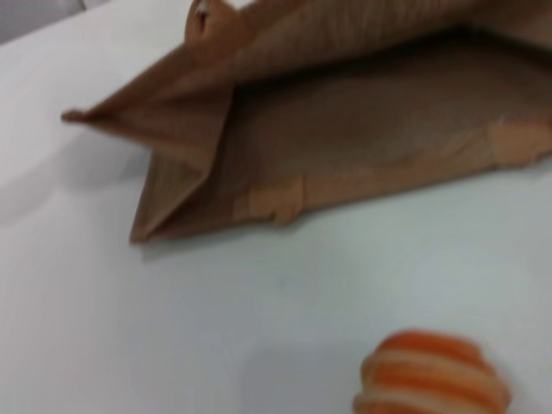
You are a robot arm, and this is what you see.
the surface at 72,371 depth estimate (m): 0.298
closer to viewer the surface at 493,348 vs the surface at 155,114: surface at 493,348
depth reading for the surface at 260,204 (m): 0.343
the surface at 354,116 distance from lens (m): 0.385
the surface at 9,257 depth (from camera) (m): 0.386
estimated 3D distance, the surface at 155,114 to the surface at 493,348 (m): 0.237
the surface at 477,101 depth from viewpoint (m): 0.360
